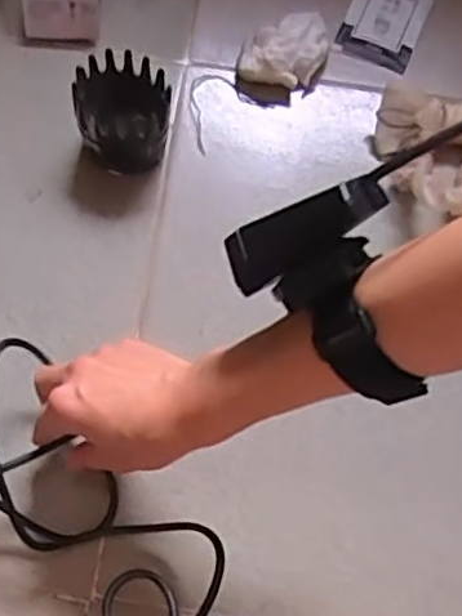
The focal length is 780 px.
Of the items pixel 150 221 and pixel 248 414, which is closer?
pixel 248 414

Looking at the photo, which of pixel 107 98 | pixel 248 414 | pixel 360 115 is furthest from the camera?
pixel 360 115

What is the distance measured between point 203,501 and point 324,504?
79 mm

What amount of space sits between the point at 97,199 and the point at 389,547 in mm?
314

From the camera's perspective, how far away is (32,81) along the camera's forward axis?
597 millimetres

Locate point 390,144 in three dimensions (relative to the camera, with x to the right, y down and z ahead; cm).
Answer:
(11.6, -11.9, 59.5)

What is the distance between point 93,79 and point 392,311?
313mm

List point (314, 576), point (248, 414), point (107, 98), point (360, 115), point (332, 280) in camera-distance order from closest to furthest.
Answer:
point (332, 280)
point (248, 414)
point (314, 576)
point (107, 98)
point (360, 115)

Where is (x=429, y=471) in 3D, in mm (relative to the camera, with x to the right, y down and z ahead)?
(133, 110, 522)

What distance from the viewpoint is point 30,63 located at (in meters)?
0.60

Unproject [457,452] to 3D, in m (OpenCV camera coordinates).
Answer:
(0.153, 0.098, 0.528)

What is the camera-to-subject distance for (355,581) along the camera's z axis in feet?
1.60

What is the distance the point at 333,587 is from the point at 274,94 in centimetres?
35.7

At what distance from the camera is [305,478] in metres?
0.51

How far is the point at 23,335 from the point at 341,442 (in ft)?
0.74

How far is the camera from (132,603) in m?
0.47

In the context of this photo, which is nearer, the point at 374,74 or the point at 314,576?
the point at 314,576

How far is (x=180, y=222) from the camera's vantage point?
0.56m

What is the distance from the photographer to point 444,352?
12.92 inches

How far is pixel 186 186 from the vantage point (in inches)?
22.57

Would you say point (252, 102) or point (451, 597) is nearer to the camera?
point (451, 597)

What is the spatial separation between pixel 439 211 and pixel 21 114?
1.014ft

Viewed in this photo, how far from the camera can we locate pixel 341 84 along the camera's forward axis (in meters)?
0.61
